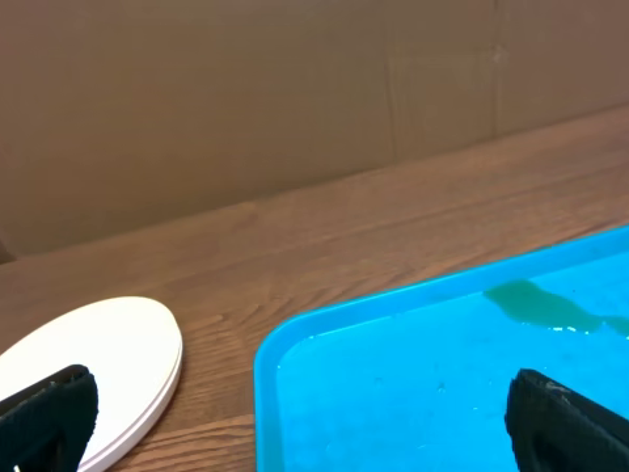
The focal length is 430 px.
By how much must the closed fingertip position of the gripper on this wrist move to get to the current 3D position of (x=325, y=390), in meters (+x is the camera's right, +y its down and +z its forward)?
(0.011, 0.074, 0.203)

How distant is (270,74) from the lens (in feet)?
1.762

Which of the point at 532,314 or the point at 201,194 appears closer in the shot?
the point at 532,314

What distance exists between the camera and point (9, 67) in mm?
514

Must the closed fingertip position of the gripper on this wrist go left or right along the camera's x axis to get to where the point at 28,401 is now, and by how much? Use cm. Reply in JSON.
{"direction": "left", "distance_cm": 4.6}

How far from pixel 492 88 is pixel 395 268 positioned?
1.086 ft

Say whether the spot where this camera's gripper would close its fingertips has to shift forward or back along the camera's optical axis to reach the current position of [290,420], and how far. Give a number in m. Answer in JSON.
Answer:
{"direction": "forward", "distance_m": 0.188}

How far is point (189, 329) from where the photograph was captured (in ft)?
1.290

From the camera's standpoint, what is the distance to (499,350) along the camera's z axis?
0.967 ft

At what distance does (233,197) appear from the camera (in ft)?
2.072

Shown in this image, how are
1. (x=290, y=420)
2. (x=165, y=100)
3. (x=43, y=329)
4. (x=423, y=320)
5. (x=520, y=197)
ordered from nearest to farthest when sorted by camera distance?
(x=290, y=420) → (x=423, y=320) → (x=43, y=329) → (x=520, y=197) → (x=165, y=100)

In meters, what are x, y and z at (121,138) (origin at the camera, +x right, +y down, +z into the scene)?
(-0.264, -0.133, 0.572)

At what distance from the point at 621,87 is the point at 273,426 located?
65.3 cm

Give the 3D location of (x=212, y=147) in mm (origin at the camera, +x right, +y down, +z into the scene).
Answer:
(-141, -122, 586)

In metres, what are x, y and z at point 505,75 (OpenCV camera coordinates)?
(0.253, -0.214, 0.570)

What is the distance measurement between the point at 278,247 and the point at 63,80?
350mm

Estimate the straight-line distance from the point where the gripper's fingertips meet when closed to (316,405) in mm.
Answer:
209

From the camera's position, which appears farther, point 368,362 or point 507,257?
point 507,257

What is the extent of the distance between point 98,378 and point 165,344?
0.063 m

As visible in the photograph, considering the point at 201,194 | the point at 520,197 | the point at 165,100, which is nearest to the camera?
the point at 520,197

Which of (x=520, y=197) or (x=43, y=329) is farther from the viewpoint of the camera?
(x=520, y=197)

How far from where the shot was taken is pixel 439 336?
31.7 centimetres

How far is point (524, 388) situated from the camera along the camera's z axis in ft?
0.296

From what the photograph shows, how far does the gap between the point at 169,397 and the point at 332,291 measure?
16.4 centimetres

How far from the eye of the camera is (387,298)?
34.8 centimetres

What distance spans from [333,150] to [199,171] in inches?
7.59

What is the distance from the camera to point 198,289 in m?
0.447
